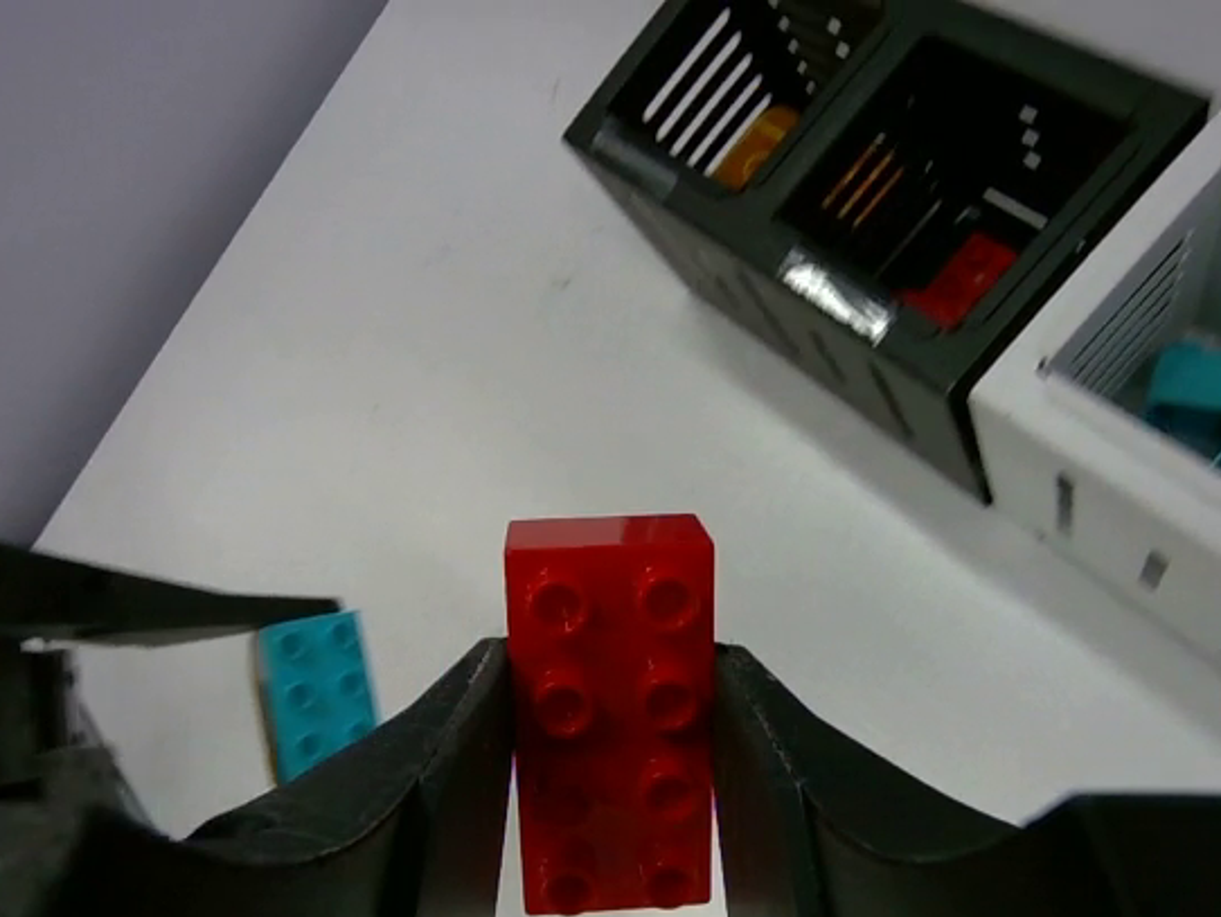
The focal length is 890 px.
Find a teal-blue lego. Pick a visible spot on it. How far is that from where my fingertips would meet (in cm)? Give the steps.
Where the fingertips would meet: pixel (611, 661), depth ≈ 14.9 cm
Teal-blue lego: pixel (316, 686), depth ≈ 27.9 cm
Ahead = object depth - fingertip depth = 27.9 - 14.9 = 13.0 cm
Right of the fingertips ≈ -9.3 cm
Down from the fingertips ≈ 2.6 cm
Straight-line distance = √(ahead² + right² + down²) = √(13.0² + (-9.3)² + 2.6²) = 16.2 cm
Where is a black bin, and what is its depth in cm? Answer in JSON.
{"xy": [877, 179], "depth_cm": 31.8}
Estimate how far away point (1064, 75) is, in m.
0.257
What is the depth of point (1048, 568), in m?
0.348
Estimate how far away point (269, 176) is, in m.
0.682
